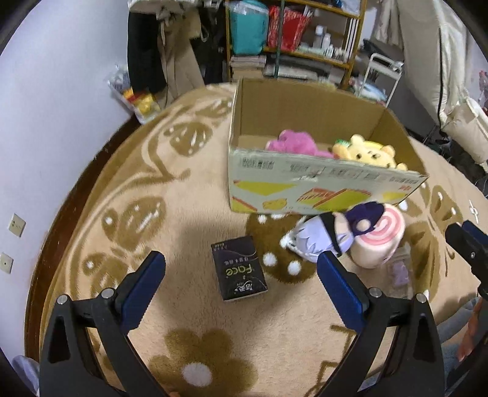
Q1. If x runs from the photo's left edge rightward, is the purple-haired doll's x minus the black tissue pack's x positive?
[A] no
[B] yes
A1. B

Q2. Which is nearer the left edge of the frame, the purple-haired doll or the black tissue pack?
[A] the purple-haired doll
[B] the black tissue pack
A2. B

Q3. If the photo is revealed on screen with an upward wipe, which of the purple-haired doll or the yellow bear plush near [370, 152] shows up first?
[A] the purple-haired doll
[B] the yellow bear plush
A3. A

